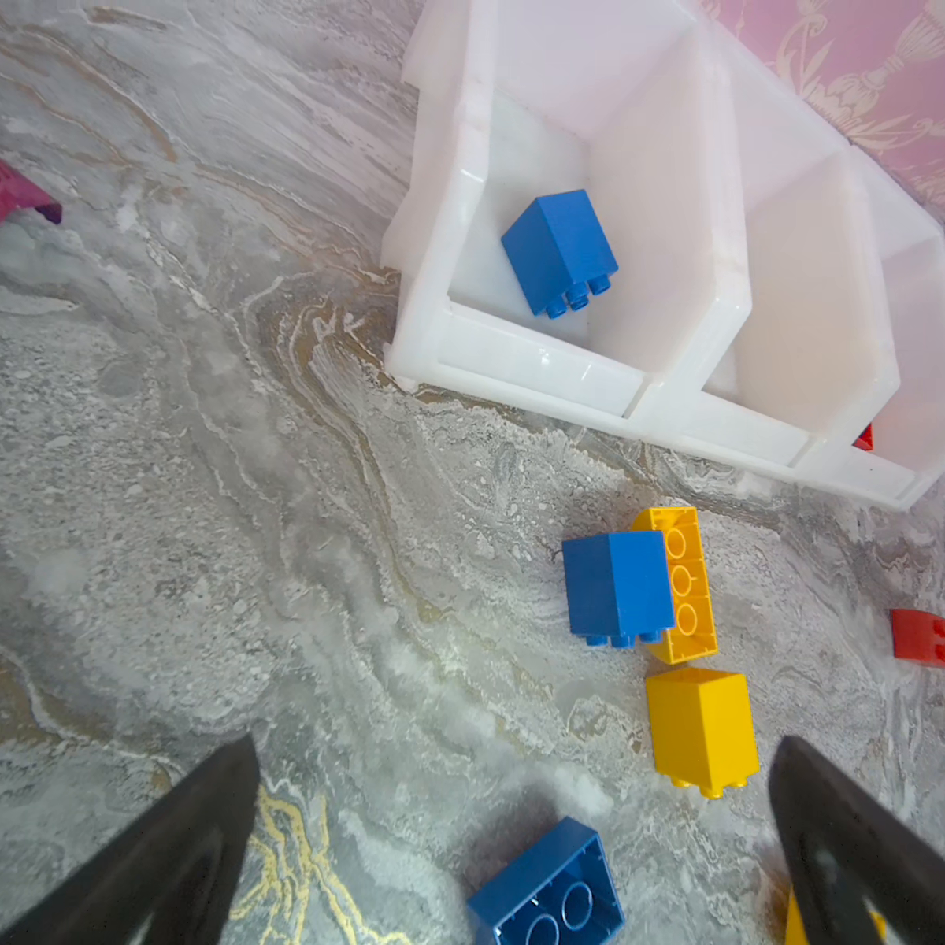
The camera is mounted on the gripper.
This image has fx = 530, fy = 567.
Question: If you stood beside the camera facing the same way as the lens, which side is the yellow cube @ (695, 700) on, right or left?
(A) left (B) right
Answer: B

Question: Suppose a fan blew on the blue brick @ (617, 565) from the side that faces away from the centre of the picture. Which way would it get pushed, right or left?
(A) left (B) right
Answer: A

